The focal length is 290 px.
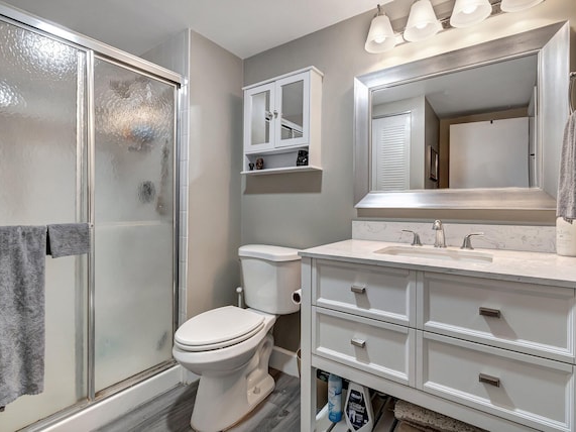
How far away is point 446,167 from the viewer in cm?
139

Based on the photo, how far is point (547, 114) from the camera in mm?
1167

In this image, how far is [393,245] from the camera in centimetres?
145

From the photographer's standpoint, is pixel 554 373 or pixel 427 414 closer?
pixel 554 373

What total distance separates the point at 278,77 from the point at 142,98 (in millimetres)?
804

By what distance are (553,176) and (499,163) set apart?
7.6 inches

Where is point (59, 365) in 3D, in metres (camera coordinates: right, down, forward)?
(-1.08, 0.71, 1.42)

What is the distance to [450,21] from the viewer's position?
1310 mm

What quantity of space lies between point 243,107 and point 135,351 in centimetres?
167

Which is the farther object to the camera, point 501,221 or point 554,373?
point 501,221

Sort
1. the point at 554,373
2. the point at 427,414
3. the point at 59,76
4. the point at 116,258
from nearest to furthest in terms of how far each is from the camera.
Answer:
the point at 554,373 → the point at 427,414 → the point at 59,76 → the point at 116,258

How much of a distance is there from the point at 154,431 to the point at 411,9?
236 centimetres

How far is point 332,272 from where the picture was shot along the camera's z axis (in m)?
1.18

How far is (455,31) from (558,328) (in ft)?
4.36

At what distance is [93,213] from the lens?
4.84 feet

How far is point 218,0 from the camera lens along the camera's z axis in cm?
156

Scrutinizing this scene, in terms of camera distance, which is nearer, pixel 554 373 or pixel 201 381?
pixel 554 373

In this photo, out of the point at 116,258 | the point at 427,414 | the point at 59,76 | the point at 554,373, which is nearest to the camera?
the point at 554,373

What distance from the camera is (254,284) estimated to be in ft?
5.76

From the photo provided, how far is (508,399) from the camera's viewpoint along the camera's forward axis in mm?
850

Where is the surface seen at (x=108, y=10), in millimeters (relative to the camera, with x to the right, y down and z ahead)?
(-1013, -1163, 1687)

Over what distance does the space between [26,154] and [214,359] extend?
3.95 feet

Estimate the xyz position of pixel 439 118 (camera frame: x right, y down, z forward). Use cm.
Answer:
(75, -48, 141)
